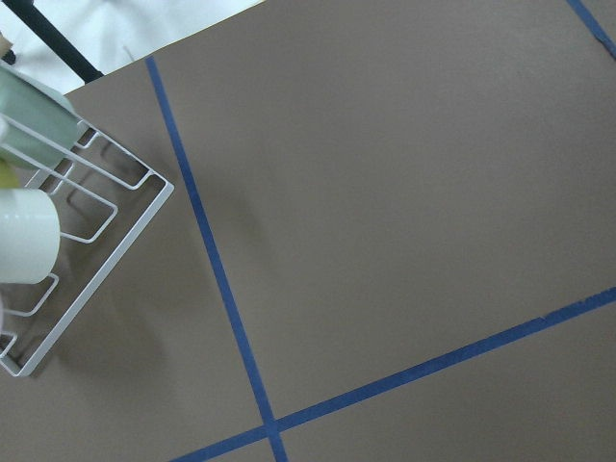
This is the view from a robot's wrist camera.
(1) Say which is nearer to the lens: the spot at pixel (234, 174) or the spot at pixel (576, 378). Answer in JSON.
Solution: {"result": "spot at pixel (576, 378)"}
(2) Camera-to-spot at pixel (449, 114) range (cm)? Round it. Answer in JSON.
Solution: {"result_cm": 41}
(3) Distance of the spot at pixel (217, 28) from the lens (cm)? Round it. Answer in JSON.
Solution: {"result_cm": 48}
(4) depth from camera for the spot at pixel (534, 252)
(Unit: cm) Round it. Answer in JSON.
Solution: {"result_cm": 36}
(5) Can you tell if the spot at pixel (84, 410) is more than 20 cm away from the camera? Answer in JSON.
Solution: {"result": true}
